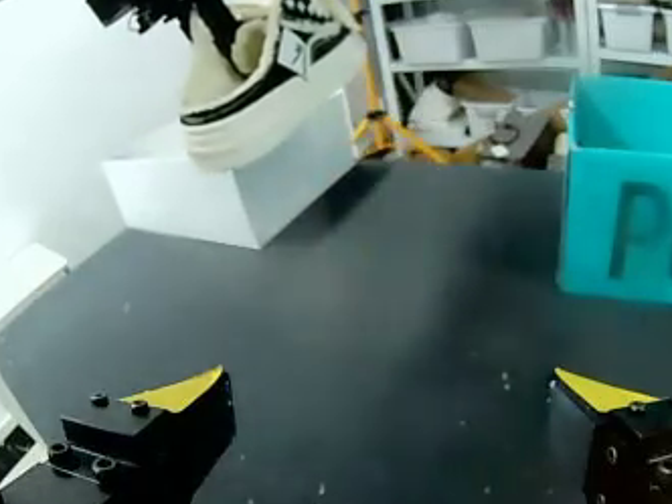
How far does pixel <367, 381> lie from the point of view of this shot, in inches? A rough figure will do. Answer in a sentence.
Measured from the camera, pixel <367, 381> is 14 inches away.

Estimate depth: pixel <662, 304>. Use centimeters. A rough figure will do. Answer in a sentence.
The camera sees pixel <662, 304> at a depth of 32 centimeters.

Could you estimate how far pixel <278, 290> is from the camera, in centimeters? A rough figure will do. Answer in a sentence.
In this image, the depth of pixel <278, 290> is roughly 50 centimeters.

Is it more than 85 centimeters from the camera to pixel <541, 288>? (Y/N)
N

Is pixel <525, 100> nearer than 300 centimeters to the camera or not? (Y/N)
Y

